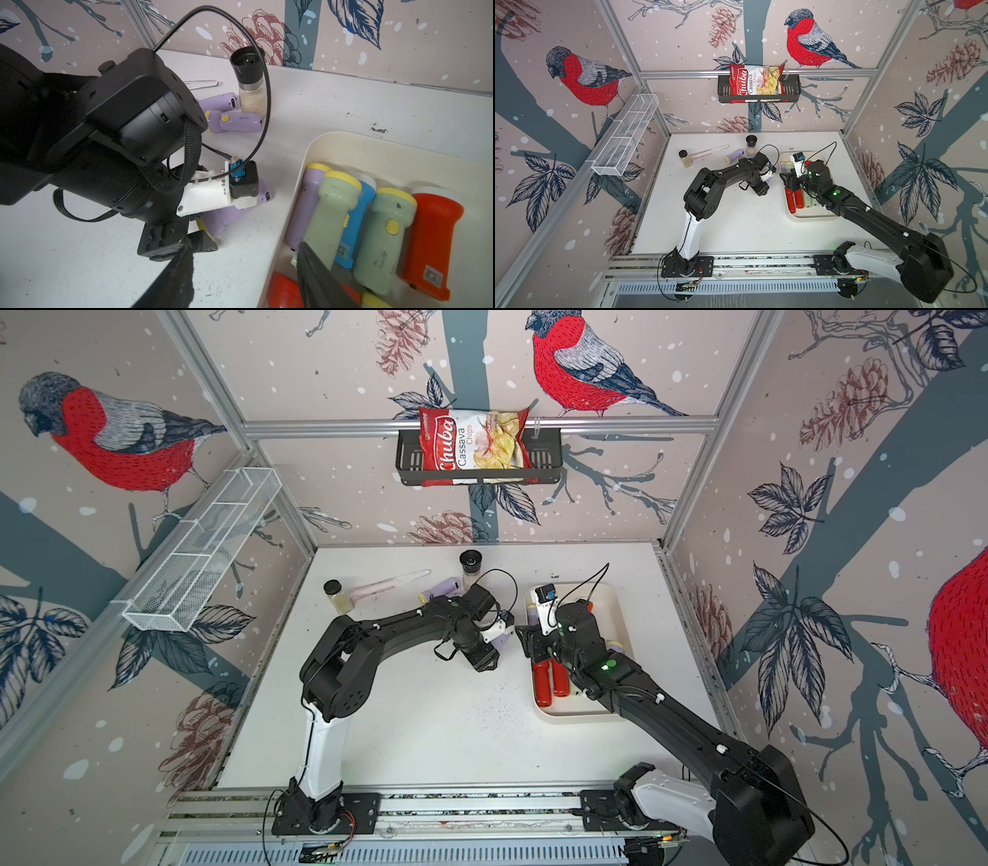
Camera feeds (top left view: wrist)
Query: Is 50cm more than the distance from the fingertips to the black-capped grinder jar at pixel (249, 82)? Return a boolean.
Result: True
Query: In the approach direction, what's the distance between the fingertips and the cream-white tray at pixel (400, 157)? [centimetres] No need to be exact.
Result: 15cm.
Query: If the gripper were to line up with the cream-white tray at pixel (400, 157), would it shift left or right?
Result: Right.
